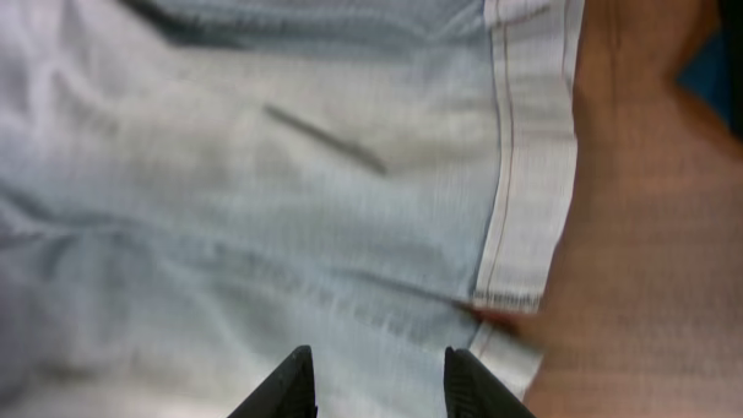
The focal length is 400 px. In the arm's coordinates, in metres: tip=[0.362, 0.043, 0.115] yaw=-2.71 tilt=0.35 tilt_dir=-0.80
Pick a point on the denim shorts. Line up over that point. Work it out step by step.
Denim shorts: at (287, 161)
Spot straight below the gripper: (417, 259)
Offset right in the picture ≈ -0.075 m
Offset up in the picture ≈ 0.054 m
Picture right, in the arm's axes = (cos(yaw), sin(yaw)) = (cos(-2.71), sin(-2.71)) = (-0.908, -0.418)
Picture up, in the arm's axes = (-sin(yaw), cos(yaw)) = (0.418, -0.908)
Move = offset right * picture right + offset up * picture up = -0.075 * (-0.908, -0.418) + 0.054 * (0.418, -0.908) = (0.091, -0.018) m
Goal = tip + move = (0.362, 0.043) + (0.091, -0.018) = (0.453, 0.025) m
Distance to move = sqrt(0.091^2 + (-0.018)^2) = 0.093 m
Already lined up (within 0.02 m)? 0.093 >= 0.02, so no
